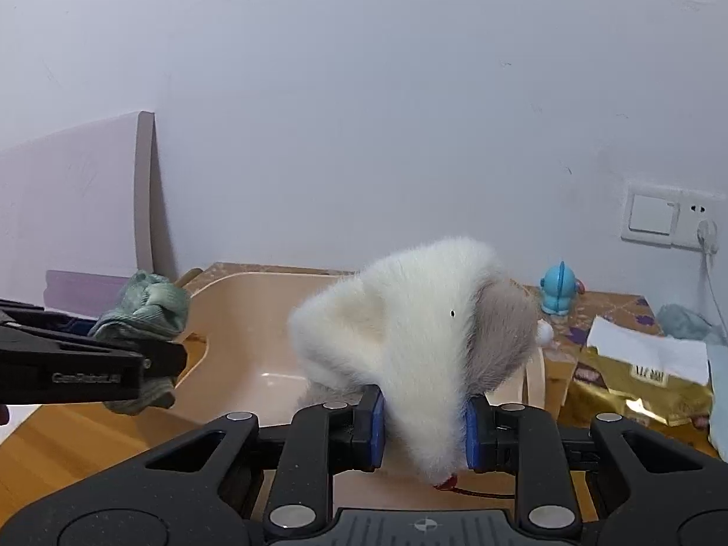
What is the distance between the camera and the scrunchie @ (147, 309)? -> Close to 0.190 m.
Before I do anything, I need to know how wide the small blue figurine @ (559, 289) is. -> I'd put it at 0.051 m.
Which has the lower depth value, the gold packet @ (641, 386) or the small blue figurine @ (559, 289)? -> The gold packet, by the look of it.
